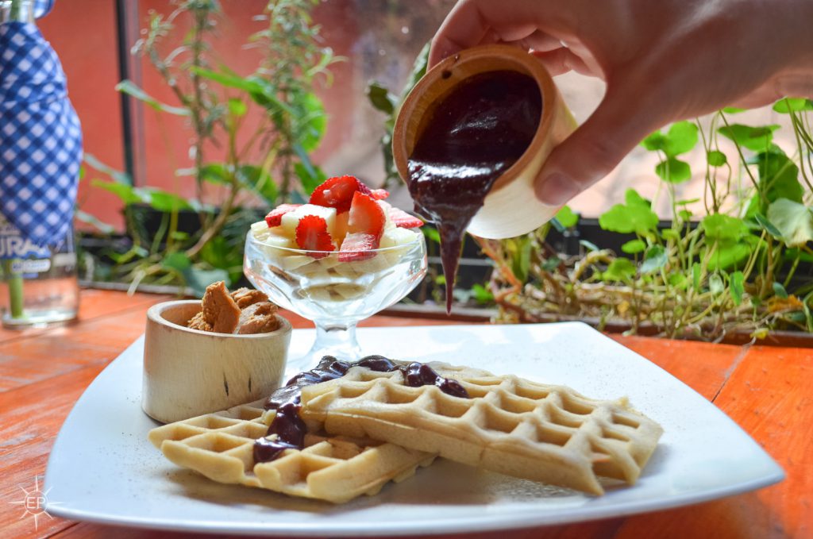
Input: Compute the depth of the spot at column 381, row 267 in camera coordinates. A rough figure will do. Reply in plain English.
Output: Estimated at 0.47 m.
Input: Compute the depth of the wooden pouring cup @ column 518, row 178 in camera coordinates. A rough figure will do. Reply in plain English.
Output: Estimated at 0.39 m.
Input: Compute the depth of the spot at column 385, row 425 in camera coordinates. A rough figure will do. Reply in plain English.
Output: Estimated at 0.37 m.
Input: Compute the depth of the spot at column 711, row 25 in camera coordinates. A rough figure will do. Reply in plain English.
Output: Estimated at 0.38 m.
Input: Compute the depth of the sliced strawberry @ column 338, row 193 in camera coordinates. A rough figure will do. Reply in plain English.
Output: Estimated at 0.49 m.
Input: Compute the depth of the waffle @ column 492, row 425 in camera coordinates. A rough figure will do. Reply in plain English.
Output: Estimated at 0.38 m.
